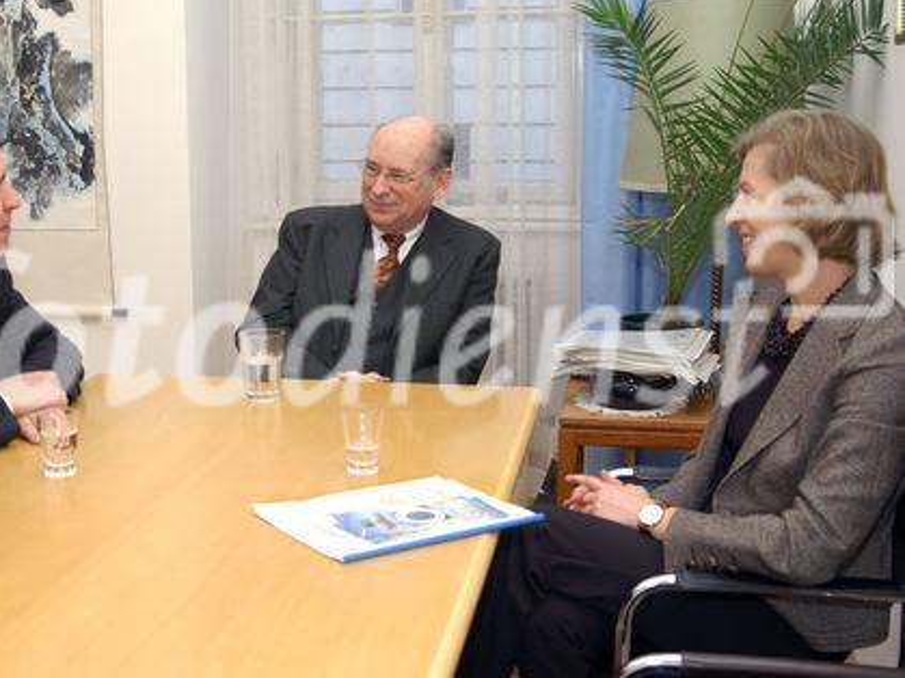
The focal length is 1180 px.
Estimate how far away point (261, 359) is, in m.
2.348
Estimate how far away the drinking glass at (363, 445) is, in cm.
185.1
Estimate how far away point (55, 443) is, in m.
1.820
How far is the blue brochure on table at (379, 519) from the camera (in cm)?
160.4
